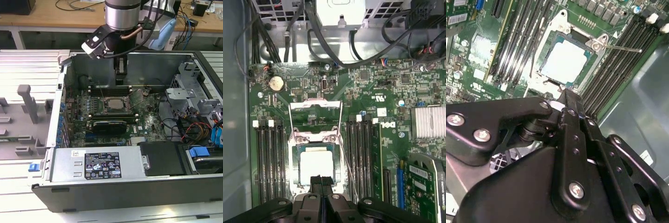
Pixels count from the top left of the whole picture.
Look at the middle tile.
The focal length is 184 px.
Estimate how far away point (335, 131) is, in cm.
25.8
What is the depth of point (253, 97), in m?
0.261
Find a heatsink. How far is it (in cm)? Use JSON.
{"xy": [428, 121], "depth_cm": 25.1}
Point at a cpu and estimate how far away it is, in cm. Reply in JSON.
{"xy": [316, 168], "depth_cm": 24.9}
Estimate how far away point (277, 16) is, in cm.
25.6
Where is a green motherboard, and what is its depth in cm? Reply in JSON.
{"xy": [385, 83], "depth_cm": 25.7}
